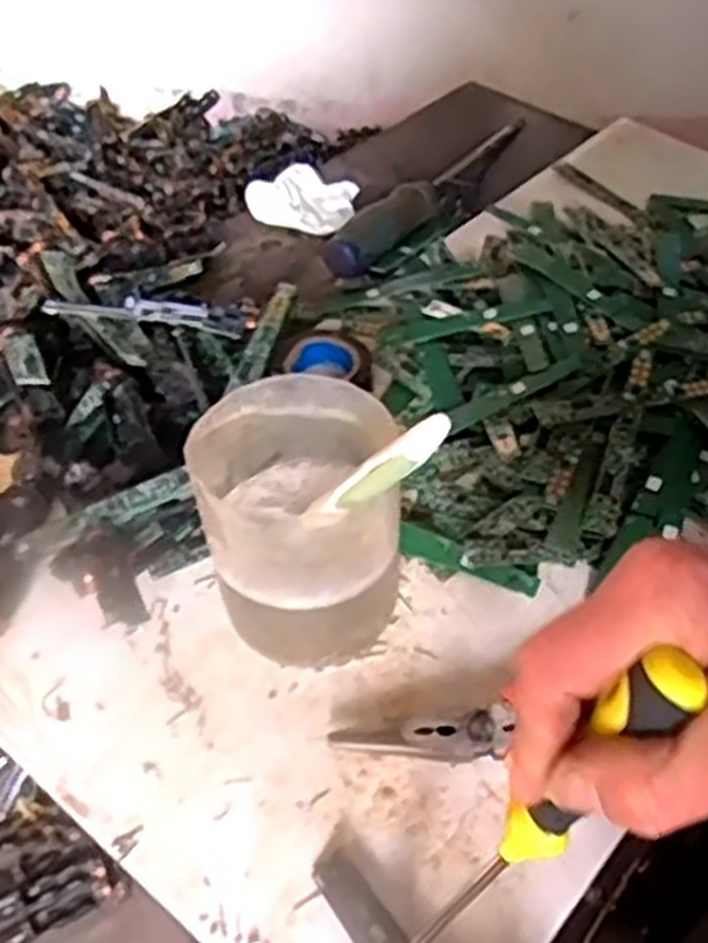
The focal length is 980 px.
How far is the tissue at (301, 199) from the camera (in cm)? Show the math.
Edges: (244, 189), (354, 213)
Real size across the view ≈ 7.4 cm
Size in the image = sqrt((354 - 244)^2 + (213 - 189)^2) = 113 px
Depth = focal length * real size / size in the image = 980 * 7.4 / 113 = 64.2 cm
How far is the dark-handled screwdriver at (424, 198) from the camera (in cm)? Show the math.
Edges: (328, 269), (520, 118)
Real size across the view ≈ 16.6 cm
Size in the image = sqrt((520 - 328)^2 + (269 - 118)^2) = 244 px
Depth = focal length * real size / size in the image = 980 * 16.6 / 244 = 66.7 cm
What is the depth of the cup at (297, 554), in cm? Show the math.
Edges: (291, 373), (291, 664)
Real size across the view ≈ 11.4 cm
Size in the image = 664 - 373 = 291 px
Depth = focal length * real size / size in the image = 980 * 11.4 / 291 = 38.4 cm
